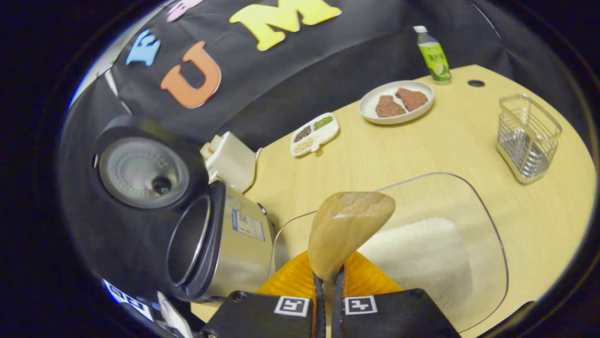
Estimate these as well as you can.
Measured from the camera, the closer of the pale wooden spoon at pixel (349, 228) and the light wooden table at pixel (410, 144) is the pale wooden spoon.
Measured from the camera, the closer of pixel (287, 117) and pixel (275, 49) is pixel (275, 49).
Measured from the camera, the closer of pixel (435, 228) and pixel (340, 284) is pixel (340, 284).
